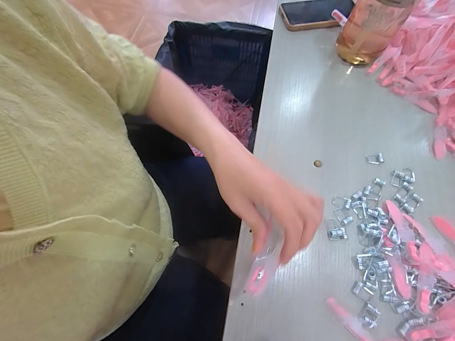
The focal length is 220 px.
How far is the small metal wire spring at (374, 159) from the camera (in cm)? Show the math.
Edge pixels: (366, 161), (383, 157)
Real size: about 2.6 cm
Apparent size = sqrt((383 - 366)^2 + (161 - 157)^2) = 17 px
Distance = focal length * real size / apparent size = 220 * 2.6 / 17 = 33.6 cm
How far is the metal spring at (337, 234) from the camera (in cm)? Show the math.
Edge pixels: (327, 236), (346, 232)
Real size: about 2.4 cm
Apparent size = sqrt((346 - 327)^2 + (236 - 232)^2) = 19 px
Distance = focal length * real size / apparent size = 220 * 2.4 / 19 = 27.8 cm
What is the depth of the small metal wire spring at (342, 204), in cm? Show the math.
Edge pixels: (332, 199), (351, 205)
Real size: about 2.7 cm
Apparent size = sqrt((351 - 332)^2 + (205 - 199)^2) = 20 px
Distance = focal length * real size / apparent size = 220 * 2.7 / 20 = 29.7 cm
